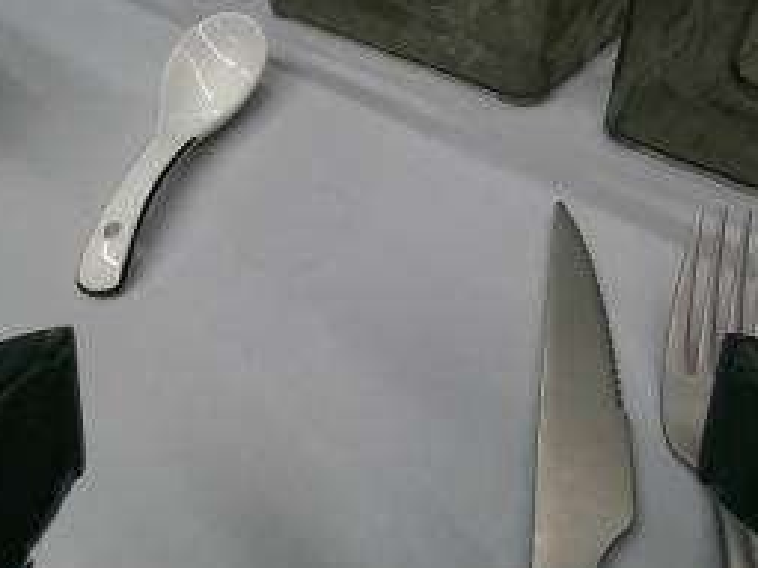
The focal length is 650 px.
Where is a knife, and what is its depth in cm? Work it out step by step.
Position in the image: (584, 471)
Edge pixels: (540, 429), (629, 433)
Span in the image = sqrt((629 - 540)^2 + (433 - 429)^2) = 89 px
Real span: about 1.9 cm
Depth = focal length * real span / span in the image = 650 * 1.9 / 89 = 13.9 cm
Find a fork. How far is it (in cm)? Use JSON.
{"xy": [688, 370], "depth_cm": 15.5}
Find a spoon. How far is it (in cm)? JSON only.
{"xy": [215, 60], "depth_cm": 25.5}
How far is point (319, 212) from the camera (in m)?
0.213
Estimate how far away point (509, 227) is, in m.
0.195
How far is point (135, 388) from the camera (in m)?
0.179
